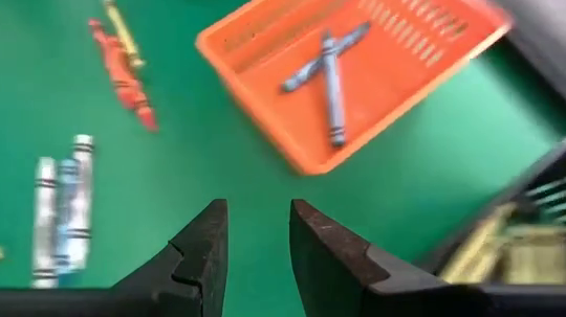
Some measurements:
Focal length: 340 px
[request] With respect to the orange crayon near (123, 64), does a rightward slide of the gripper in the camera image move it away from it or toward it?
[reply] away from it
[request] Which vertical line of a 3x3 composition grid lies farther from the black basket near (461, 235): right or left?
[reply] left
